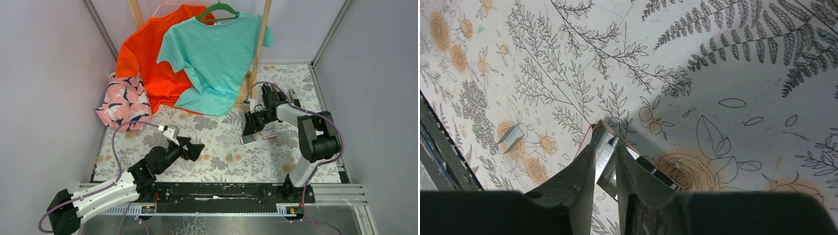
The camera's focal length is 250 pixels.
[request] how far r the fingers from the stapler @ column 608, row 165
(in centimeters) Use a full sentence.
[reply] The gap between the jaw tips and the stapler @ column 608, row 165 is about 2.5 cm.
